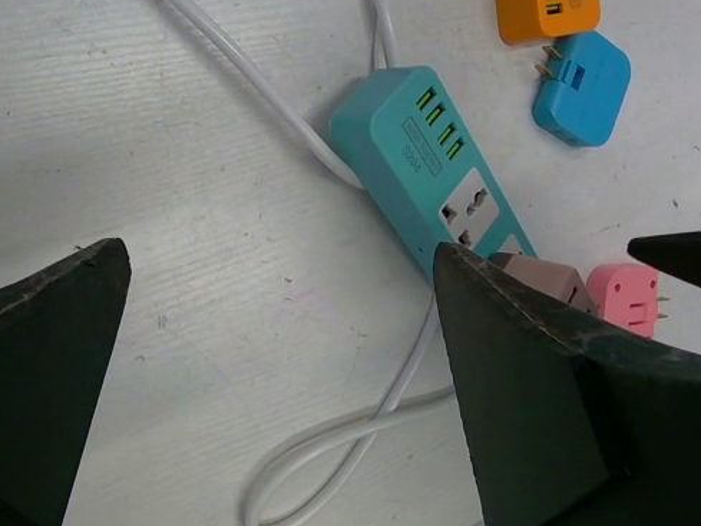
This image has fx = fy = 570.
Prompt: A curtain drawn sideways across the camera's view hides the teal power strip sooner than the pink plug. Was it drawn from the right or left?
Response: left

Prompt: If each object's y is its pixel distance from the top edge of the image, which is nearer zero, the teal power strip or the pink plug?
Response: the teal power strip

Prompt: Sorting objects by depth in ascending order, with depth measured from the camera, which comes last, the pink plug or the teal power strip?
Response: the pink plug

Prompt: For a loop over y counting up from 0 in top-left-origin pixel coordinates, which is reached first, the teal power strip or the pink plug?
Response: the teal power strip

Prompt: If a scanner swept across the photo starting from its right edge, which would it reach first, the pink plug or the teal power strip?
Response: the pink plug

